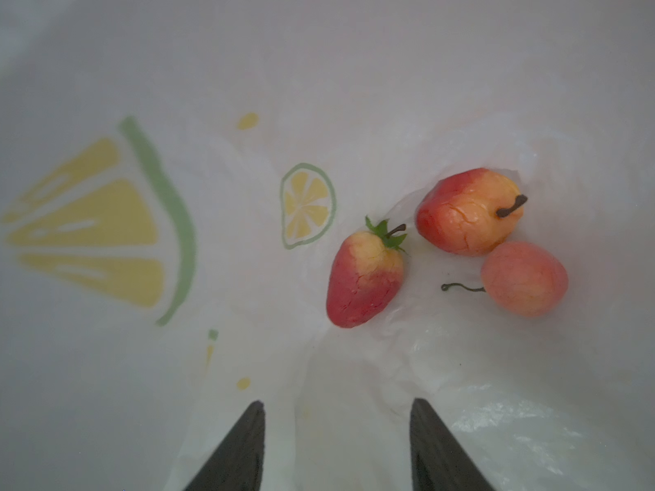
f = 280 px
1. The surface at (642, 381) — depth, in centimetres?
13cm, roughly.
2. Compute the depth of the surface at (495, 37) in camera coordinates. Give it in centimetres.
Roughly 22cm.
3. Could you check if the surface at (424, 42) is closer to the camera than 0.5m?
yes
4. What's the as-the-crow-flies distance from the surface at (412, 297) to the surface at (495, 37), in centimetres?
Roughly 20cm.
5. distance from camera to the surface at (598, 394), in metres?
0.13m, roughly.
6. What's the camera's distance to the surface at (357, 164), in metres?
0.27m or so.
